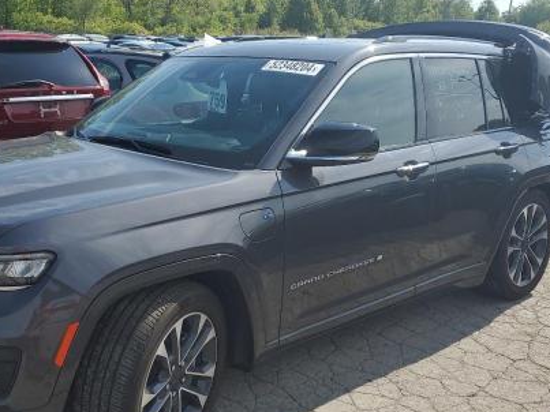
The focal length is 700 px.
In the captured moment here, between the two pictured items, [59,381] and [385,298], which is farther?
[385,298]

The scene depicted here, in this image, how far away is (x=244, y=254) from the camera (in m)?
2.97

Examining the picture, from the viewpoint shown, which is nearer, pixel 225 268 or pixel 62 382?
pixel 62 382

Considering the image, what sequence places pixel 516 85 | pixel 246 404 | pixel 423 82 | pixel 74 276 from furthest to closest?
1. pixel 516 85
2. pixel 423 82
3. pixel 246 404
4. pixel 74 276

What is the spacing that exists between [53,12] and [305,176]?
2073 inches

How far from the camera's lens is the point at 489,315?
16.6 feet

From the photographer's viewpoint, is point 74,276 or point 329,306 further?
point 329,306

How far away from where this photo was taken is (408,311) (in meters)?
5.03

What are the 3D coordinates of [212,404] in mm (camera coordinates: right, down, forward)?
(-283, 901, 3128)

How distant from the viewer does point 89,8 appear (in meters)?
50.1

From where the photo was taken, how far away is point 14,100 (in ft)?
21.4

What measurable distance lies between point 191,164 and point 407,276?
1.53 metres

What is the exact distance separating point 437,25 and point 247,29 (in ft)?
232

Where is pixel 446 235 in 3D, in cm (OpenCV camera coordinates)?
(101, 18, 427)

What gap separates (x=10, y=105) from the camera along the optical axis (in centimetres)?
650

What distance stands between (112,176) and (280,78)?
1.13 metres

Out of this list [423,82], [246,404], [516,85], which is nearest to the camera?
[246,404]

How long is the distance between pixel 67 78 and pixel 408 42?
4.12 m

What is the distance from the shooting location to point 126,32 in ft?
175

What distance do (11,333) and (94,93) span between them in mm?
5243

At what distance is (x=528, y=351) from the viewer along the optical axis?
4.51m

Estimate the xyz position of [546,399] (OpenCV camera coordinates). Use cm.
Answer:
(147, 105, 389)

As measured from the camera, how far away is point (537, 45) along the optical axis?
206 inches
